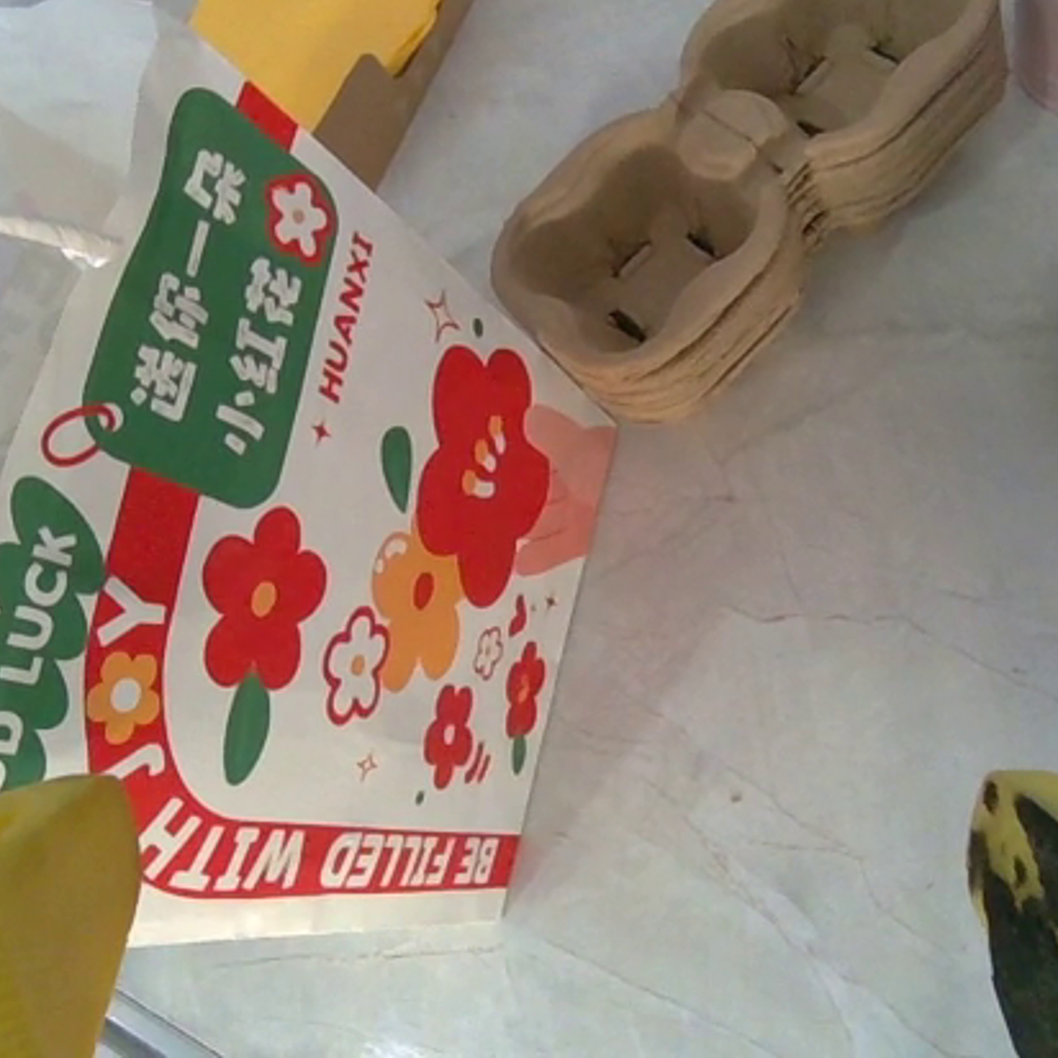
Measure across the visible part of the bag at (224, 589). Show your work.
Actual span: about 20.4 cm
Opposite edges: (141, 940), (329, 155)
Apparent span = sqrt((329 - 141)^2 + (940 - 155)^2) = 807 px
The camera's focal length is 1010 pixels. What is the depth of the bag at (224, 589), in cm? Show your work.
Distance = focal length * actual span / apparent span = 1010 * 20.4 / 807 = 25.5 cm
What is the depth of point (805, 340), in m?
0.430
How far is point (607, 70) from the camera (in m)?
0.538
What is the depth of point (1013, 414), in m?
0.382
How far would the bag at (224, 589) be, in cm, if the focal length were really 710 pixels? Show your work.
Distance = focal length * actual span / apparent span = 710 * 20.4 / 807 = 17.9 cm
